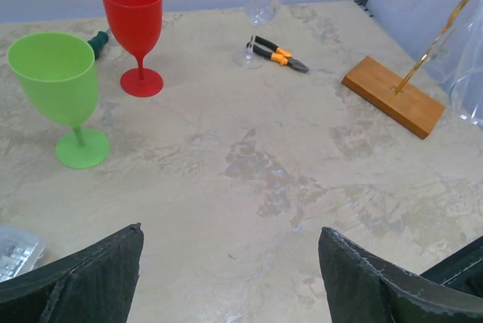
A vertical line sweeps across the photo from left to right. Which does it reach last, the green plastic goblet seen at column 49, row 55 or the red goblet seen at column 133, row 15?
the red goblet
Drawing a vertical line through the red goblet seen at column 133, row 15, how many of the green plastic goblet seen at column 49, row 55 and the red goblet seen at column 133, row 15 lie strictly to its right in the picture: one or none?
none
